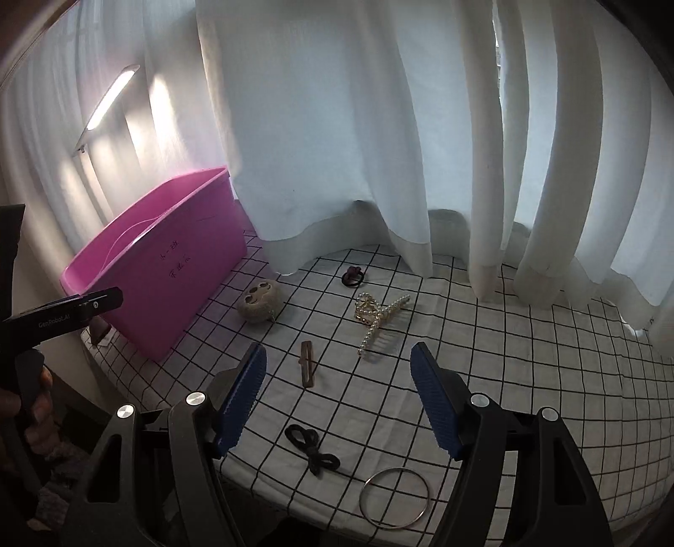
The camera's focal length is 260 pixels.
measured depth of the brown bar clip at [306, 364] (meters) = 0.322
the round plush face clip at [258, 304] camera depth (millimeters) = 358
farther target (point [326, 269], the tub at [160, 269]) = point [326, 269]
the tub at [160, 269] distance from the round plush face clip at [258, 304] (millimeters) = 159
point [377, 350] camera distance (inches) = 12.8
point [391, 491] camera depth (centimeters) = 19.9
